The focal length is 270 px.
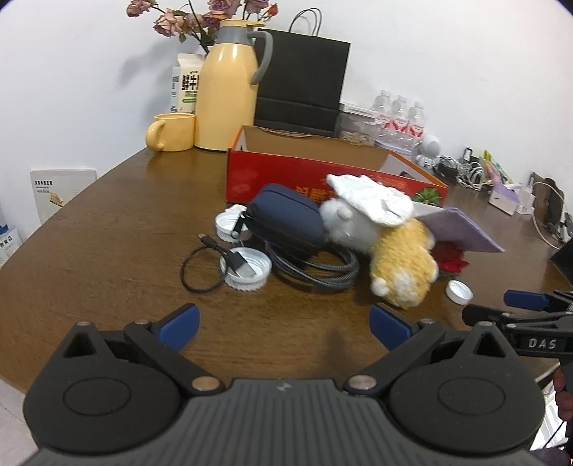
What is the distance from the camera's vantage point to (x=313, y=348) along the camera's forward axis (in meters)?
0.172

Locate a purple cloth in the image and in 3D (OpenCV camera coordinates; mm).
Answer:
[461,230], at (167, -9, 213)

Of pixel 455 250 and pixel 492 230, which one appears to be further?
pixel 492 230

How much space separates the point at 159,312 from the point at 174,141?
0.455 m

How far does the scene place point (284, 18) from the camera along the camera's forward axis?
1.938 feet

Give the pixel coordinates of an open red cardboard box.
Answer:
(287, 176)

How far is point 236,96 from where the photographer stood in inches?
19.87

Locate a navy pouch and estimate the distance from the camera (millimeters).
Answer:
[287, 218], 212 millimeters

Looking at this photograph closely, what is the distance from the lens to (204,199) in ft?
1.123

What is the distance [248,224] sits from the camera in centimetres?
20.7

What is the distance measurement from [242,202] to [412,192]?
0.789 ft

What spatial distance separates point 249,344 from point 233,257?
76 millimetres

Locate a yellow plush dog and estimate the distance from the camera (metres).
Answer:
(401, 265), 0.194 metres

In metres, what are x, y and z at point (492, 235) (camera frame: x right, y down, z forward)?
(0.424, -0.010, 0.426)

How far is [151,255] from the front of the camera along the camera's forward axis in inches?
8.96

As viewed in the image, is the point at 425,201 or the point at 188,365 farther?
the point at 425,201

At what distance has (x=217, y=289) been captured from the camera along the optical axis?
20.7cm

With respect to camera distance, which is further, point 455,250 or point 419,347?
point 455,250

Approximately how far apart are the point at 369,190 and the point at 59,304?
30.3cm

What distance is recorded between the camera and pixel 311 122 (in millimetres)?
667

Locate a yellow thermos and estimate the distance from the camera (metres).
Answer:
(228, 89), 0.490 metres

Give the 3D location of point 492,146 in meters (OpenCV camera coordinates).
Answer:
(0.847, -0.382, 0.793)
